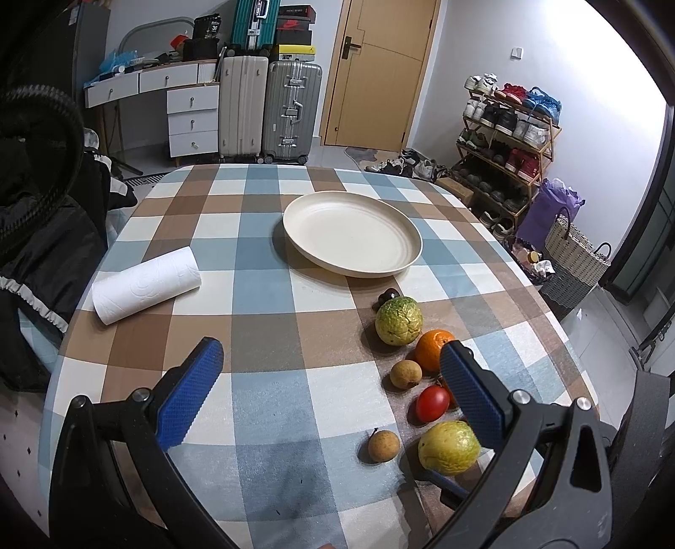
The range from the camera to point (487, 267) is 0.43 metres.
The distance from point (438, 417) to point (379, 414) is 0.06 metres.
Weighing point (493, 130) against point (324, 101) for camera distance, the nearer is point (493, 130).
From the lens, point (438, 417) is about 0.20 metres away.
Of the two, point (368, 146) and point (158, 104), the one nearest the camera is point (158, 104).
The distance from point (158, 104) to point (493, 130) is 2.56 metres.
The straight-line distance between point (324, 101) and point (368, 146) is 0.70 metres.
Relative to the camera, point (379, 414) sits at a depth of 0.22 metres.
